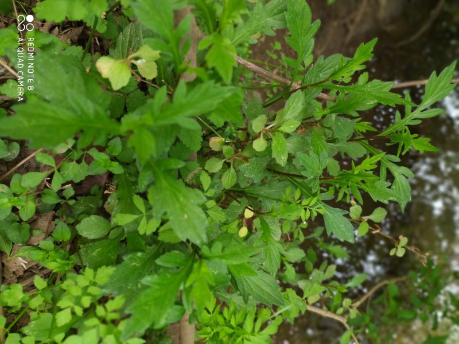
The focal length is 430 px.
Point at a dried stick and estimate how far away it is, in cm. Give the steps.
Position in the image: (275, 77)
Edges: (234, 57), (333, 101)
Size in the image = sqrt((333 - 234)^2 + (101 - 57)^2) = 108 px
True size: about 11.9 cm
Depth = focal length * true size / size in the image = 430 * 11.9 / 108 = 47.4 cm
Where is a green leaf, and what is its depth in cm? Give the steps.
Position in the image: (155, 300)
Edges: (123, 339), (190, 257)
Size in the image = sqrt((190 - 123)^2 + (339 - 257)^2) = 106 px
True size: about 8.6 cm
Depth = focal length * true size / size in the image = 430 * 8.6 / 106 = 34.9 cm
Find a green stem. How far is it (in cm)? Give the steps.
Position in the image: (90, 38)
Edges: (82, 61), (97, 16)
Size in the image = sqrt((97 - 82)^2 + (61 - 16)^2) = 47 px
True size: about 4.6 cm
Depth = focal length * true size / size in the image = 430 * 4.6 / 47 = 42.1 cm
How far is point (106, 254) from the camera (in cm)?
44.1
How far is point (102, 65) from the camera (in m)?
0.377
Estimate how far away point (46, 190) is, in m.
0.450
